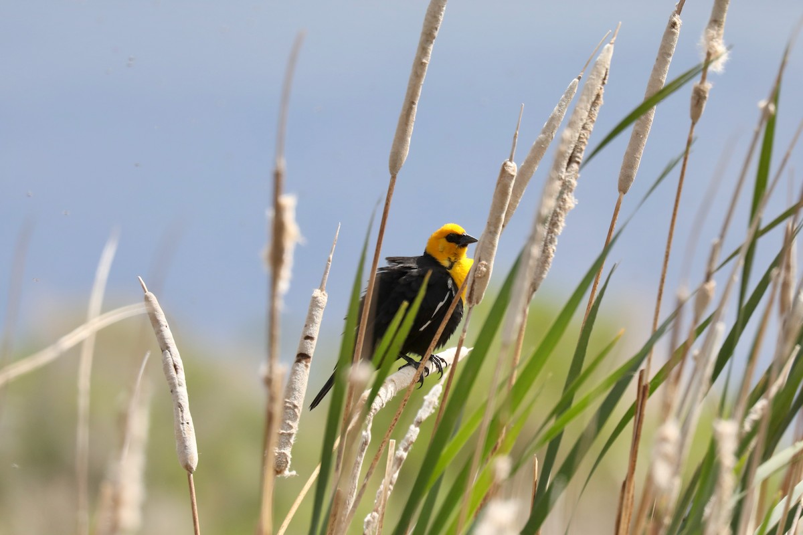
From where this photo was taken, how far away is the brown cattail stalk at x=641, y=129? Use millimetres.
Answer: roughly 1076 mm
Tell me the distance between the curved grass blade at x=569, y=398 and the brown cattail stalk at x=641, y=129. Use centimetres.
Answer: roughly 33.5 cm
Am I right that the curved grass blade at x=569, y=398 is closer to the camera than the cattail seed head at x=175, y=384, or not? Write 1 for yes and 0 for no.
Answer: 1
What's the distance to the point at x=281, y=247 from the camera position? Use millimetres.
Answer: roughly 658 mm
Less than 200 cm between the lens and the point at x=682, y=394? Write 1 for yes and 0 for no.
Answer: 1
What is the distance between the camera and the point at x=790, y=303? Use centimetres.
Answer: roughly 85.1 cm
